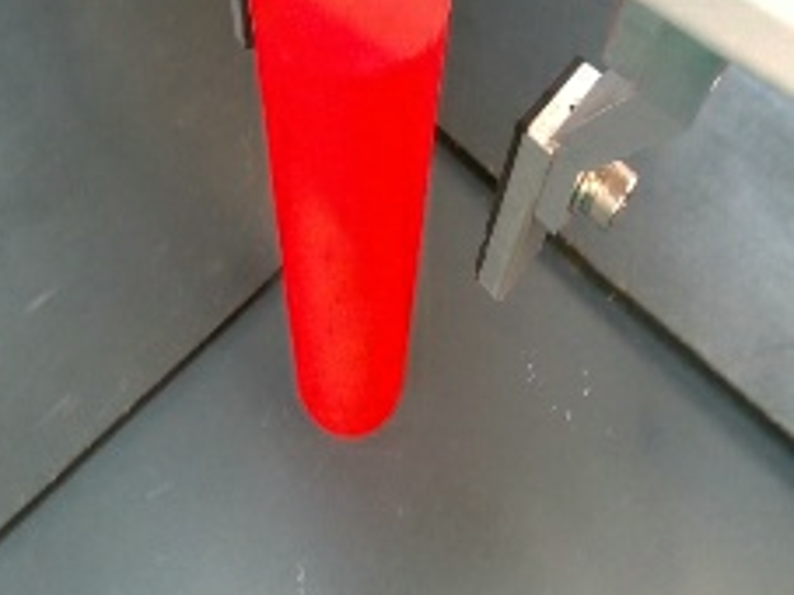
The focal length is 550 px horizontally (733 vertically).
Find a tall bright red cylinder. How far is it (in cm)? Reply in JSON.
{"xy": [351, 15], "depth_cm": 13.0}
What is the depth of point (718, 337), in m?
0.237
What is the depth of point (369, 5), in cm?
13.2
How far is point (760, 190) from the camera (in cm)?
23.2
